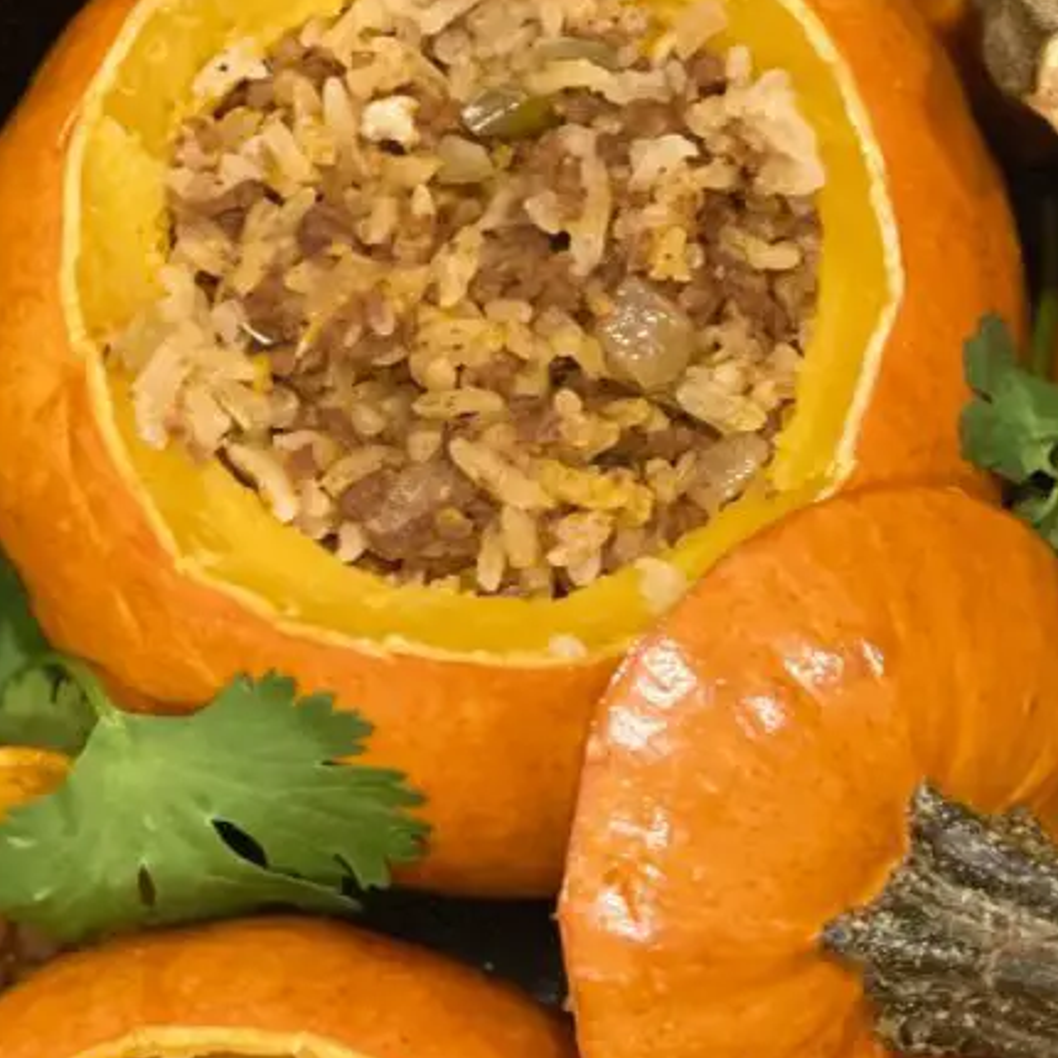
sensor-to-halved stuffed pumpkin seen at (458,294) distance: 487 mm
